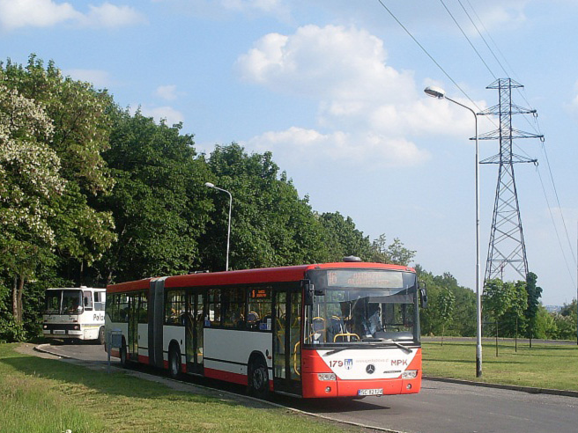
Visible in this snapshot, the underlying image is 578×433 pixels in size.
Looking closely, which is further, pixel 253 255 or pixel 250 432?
pixel 253 255

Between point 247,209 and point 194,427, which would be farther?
point 247,209

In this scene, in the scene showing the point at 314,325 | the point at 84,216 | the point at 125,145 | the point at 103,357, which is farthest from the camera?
the point at 125,145

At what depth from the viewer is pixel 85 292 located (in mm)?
40884

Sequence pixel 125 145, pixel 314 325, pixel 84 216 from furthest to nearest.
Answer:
pixel 125 145 > pixel 84 216 > pixel 314 325

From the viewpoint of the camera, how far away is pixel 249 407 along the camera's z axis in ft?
48.4

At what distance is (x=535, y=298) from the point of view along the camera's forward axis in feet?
222

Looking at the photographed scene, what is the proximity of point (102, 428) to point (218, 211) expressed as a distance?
4190cm

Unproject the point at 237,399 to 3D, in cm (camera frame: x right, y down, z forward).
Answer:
(-108, 386, 1629)

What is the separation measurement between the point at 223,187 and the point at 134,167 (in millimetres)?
8235

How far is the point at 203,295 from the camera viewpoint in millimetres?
20077

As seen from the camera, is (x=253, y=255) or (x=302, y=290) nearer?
(x=302, y=290)

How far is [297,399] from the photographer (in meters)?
16.9

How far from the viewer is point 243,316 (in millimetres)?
17774

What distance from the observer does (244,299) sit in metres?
17.8

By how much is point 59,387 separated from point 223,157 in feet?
135

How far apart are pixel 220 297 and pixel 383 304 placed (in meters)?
5.11

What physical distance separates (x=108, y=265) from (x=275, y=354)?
106 feet

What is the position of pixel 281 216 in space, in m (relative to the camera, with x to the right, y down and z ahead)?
(-0.55, 0.03, 56.53)

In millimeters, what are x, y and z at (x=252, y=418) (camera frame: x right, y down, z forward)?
(-609, 3365, 12917)

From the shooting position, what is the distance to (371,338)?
1511cm

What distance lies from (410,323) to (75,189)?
27.5 m

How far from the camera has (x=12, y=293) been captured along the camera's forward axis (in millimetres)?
42256
